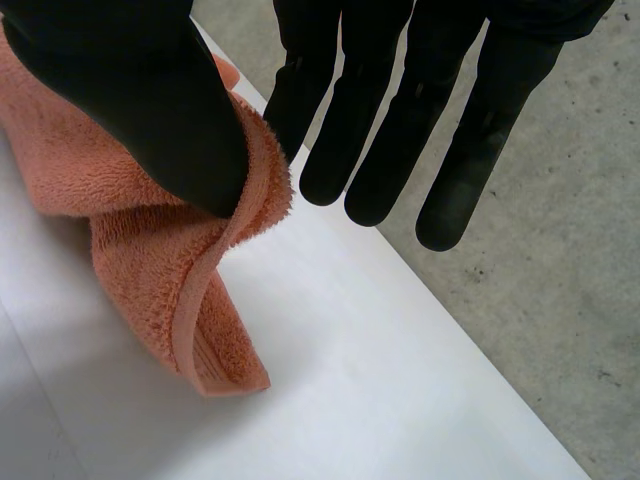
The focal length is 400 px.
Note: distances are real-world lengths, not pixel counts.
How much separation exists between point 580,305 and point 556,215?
0.13 m

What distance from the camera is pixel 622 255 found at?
50.6cm

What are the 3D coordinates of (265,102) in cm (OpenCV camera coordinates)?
(-9.5, -25.1, 73.7)

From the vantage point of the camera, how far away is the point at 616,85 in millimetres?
501

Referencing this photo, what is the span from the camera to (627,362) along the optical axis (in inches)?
20.09

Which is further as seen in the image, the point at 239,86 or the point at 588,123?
the point at 239,86

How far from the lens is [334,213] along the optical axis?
0.54 m

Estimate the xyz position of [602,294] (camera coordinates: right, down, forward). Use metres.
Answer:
(0.380, 0.077, 0.519)

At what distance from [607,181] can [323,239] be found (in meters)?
0.38

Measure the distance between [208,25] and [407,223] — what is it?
574mm

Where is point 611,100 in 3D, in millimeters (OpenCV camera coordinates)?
(381, -176, 504)

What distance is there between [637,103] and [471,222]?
24.6 cm

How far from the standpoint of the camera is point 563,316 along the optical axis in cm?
54.1

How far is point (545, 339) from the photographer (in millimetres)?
552

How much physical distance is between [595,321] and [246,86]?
669 mm

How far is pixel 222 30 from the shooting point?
783 millimetres

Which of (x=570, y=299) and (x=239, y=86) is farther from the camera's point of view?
(x=239, y=86)

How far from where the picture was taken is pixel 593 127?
51.4 centimetres

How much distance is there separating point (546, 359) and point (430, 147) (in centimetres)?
35.1

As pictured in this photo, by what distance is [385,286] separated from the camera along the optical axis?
49.4 cm
